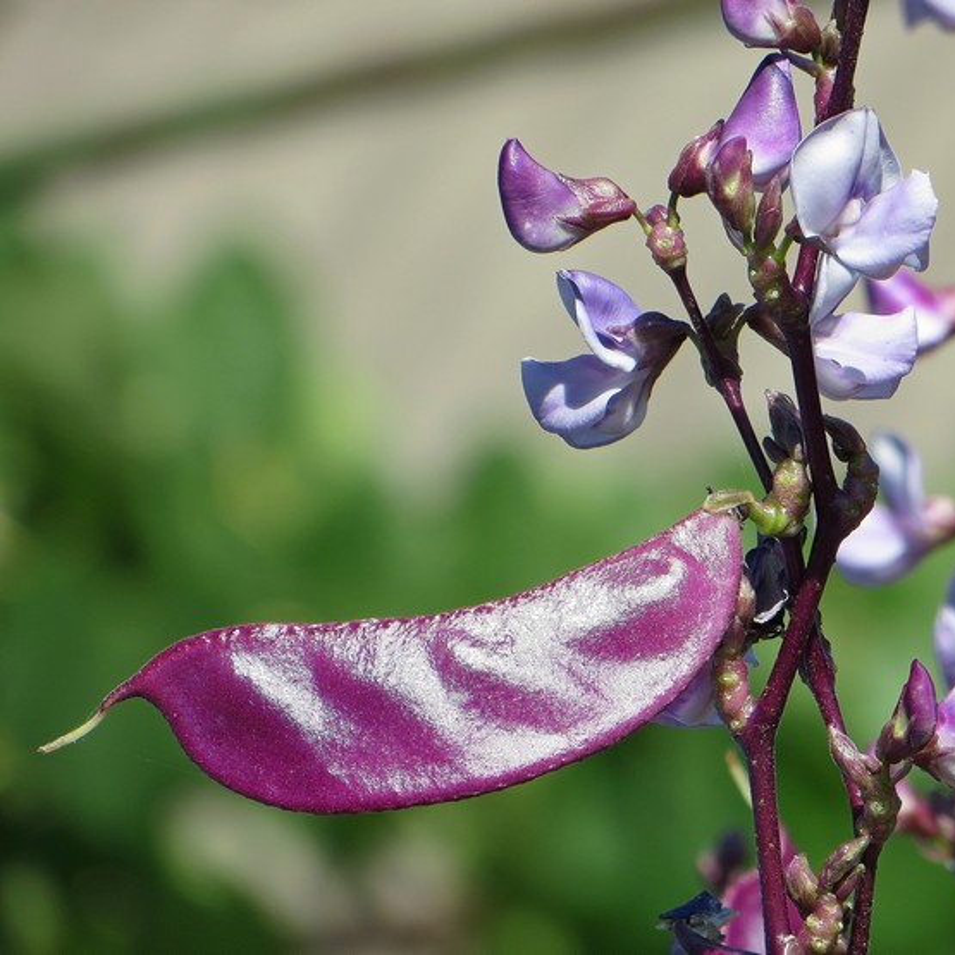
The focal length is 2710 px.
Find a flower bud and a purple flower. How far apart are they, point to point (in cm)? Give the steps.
Flower bud: pixel (554, 202), depth ≈ 29.6 cm
Purple flower: pixel (857, 207), depth ≈ 28.1 cm
Gap in the image plane ≈ 3.2 cm
Depth gap = 29.6 - 28.1 = 1.5 cm
Straight-line distance = sqrt(gap in the image plane^2 + depth gap^2) = sqrt(3.2^2 + 1.5^2) = 3.5 cm
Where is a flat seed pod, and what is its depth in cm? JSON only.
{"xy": [448, 682], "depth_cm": 28.3}
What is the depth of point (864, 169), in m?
0.279
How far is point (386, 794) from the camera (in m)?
0.278
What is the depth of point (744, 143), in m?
0.281
